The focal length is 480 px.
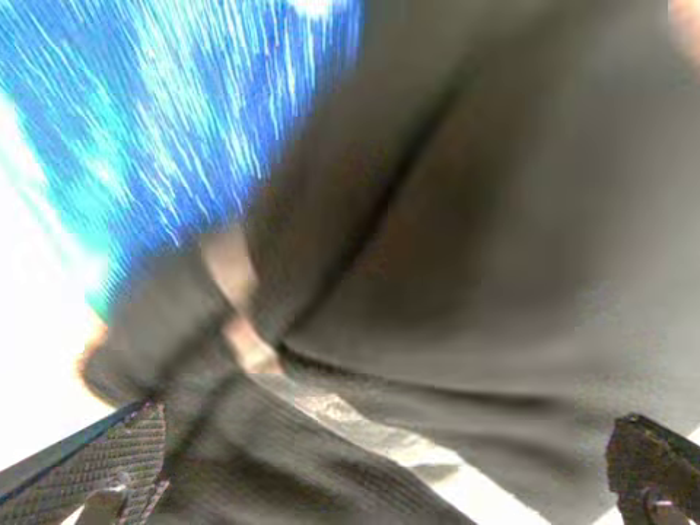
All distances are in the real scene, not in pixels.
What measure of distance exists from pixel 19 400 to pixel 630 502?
0.253 m

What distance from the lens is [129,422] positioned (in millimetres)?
86

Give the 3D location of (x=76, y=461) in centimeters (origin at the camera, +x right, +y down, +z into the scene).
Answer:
(-4.0, 2.9, 7.2)

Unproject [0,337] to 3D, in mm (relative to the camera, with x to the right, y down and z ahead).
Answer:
(-153, 33, 220)

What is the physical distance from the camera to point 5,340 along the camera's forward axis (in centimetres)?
22.0

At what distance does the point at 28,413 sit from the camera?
0.233m

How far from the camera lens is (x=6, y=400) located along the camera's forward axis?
0.759ft

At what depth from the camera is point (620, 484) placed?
8.8 centimetres

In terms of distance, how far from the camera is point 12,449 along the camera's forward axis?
24.0 centimetres

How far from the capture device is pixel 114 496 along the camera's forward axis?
84 millimetres

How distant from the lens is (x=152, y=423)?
9.6 cm

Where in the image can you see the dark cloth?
(506, 248)
